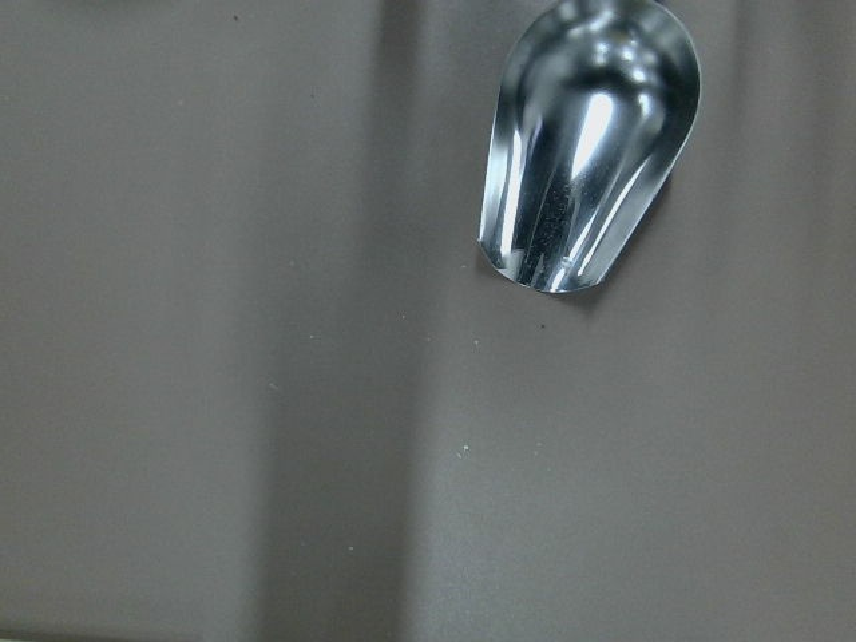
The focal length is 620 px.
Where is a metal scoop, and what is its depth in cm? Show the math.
Position in the image: (602, 80)
Edges: (493, 125), (676, 160)
Span in the image = √((676 - 493)² + (160 - 125)²) = 186 px
True span ≈ 9.4 cm
Distance = focal length · true span / span in the image = 620 · 9.4 / 186 = 31.3 cm
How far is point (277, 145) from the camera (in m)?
0.36
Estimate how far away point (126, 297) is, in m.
0.36
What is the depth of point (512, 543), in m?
0.34
